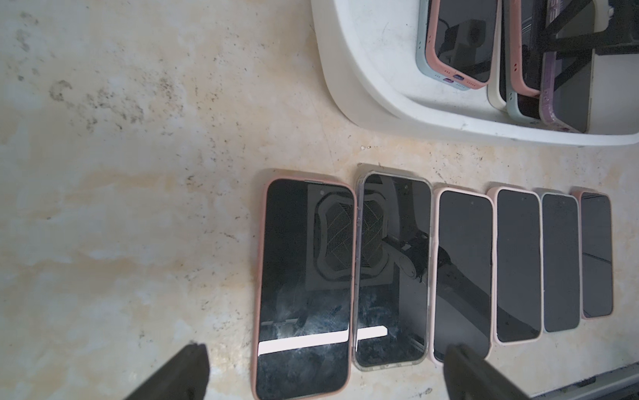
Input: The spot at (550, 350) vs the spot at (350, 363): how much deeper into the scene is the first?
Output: The additional distance from the camera to the spot at (550, 350), beyond the spot at (350, 363), is 0.098 meters.
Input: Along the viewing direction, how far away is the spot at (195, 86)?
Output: The z-distance from the camera to the spot at (195, 86) is 0.172 meters.
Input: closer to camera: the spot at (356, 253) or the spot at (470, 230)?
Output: Looking at the spot at (356, 253) and the spot at (470, 230), the camera sits closer to the spot at (356, 253).
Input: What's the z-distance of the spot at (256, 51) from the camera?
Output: In camera coordinates, the spot at (256, 51) has a depth of 0.190 meters.
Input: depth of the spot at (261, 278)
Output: The spot at (261, 278) is at a depth of 0.173 meters.
